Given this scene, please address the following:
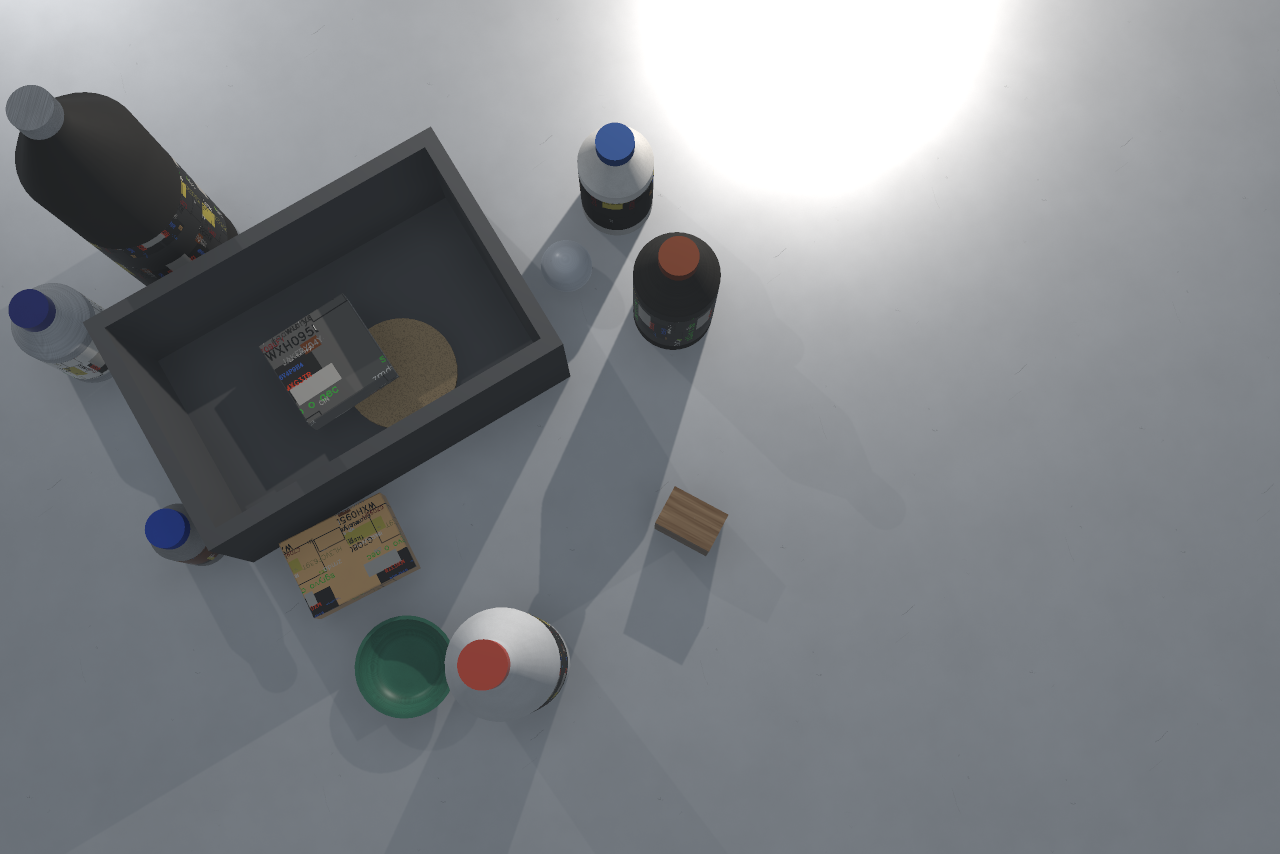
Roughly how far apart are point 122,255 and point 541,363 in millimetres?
320

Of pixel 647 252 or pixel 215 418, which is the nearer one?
pixel 647 252

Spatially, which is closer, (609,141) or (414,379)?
(609,141)

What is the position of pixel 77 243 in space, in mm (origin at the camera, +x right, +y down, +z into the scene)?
(-476, -155, 1166)

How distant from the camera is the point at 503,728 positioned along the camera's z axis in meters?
1.10

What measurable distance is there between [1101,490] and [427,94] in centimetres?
66.0

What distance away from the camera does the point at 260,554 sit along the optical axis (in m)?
1.11

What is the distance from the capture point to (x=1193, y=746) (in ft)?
3.61

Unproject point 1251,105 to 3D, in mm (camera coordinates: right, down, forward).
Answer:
(529, -278, 1191)

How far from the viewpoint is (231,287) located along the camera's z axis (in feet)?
3.59

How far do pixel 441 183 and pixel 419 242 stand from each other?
6.9 cm

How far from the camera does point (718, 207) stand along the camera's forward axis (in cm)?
117.3

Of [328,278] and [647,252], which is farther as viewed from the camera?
[328,278]

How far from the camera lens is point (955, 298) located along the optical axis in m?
1.16

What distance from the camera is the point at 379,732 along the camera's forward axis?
109.9 centimetres

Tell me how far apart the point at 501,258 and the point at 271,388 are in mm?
245

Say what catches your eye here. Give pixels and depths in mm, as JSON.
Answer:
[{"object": "block", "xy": [690, 521], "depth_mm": 1080}]

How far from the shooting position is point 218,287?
3.541ft
